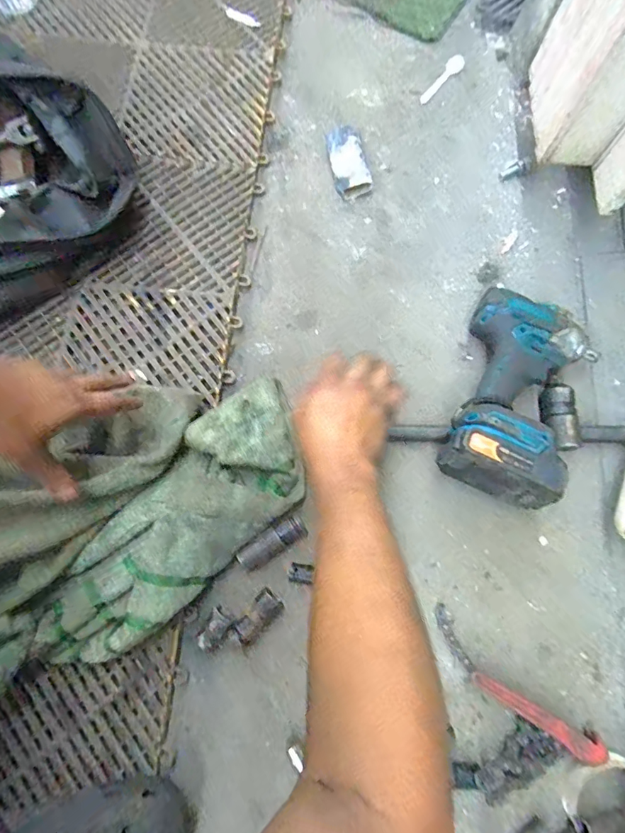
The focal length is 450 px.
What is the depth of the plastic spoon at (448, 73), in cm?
68.6
